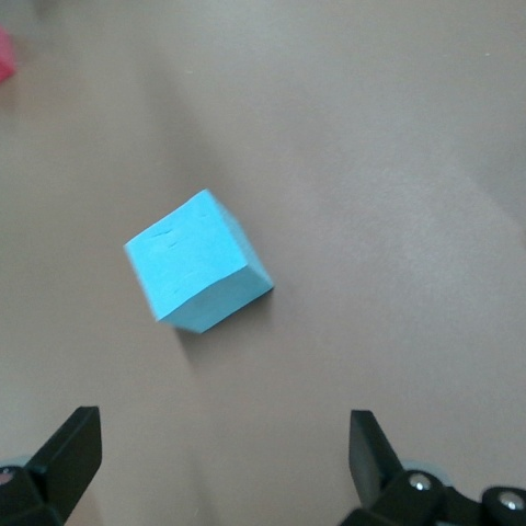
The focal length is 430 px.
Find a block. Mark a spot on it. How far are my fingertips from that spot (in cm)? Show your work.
Where the fingertips would meet: pixel (229, 419), depth ≈ 16.4 cm
Block: pixel (199, 269), depth ≈ 25.1 cm
Forward = object depth − fingertip depth = 25.1 − 16.4 = 8.7 cm
Right of the fingertips ≈ -2.3 cm
Down from the fingertips ≈ -5.7 cm
Distance = √(forward² + right² + down²) = √(8.7² + (-2.3)² + (-5.7)²) = 10.7 cm
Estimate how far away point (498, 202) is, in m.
0.267
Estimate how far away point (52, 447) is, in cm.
12.0
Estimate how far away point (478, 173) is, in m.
0.275
